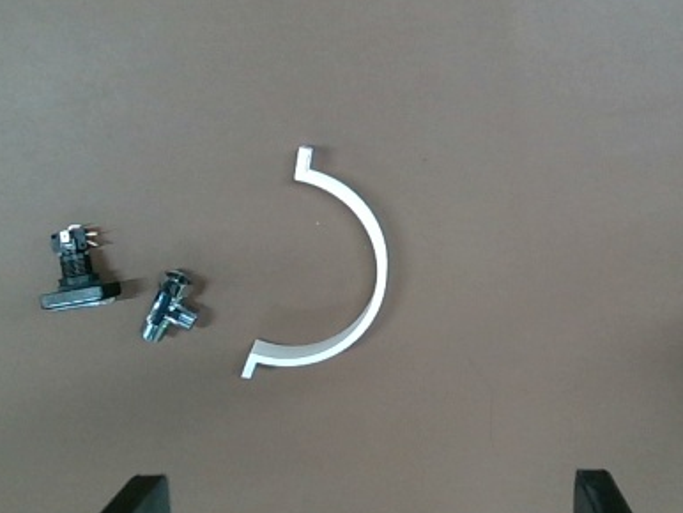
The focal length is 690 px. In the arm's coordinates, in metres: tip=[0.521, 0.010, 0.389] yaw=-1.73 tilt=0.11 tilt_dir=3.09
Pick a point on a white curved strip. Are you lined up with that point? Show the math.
White curved strip: at (266, 352)
Where the gripper would land: (400, 207)
Offset right in the picture ≈ -0.114 m
Offset up in the picture ≈ -0.117 m
Picture right, in the arm's axes = (cos(yaw), sin(yaw)) = (cos(-1.73), sin(-1.73)) = (-0.159, -0.987)
Picture up, in the arm's axes = (-sin(yaw), cos(yaw)) = (0.987, -0.159)
Move = offset right × picture right + offset up × picture up = -0.114 × (-0.159, -0.987) + (-0.117) × (0.987, -0.159) = (-0.097, 0.131) m
Goal = tip + move = (0.521, 0.010) + (-0.097, 0.131) = (0.424, 0.141) m
Distance to move = √((-0.097)² + 0.131²) = 0.163 m
Lined up (within 0.02 m)? 0.163 ≥ 0.02, so no
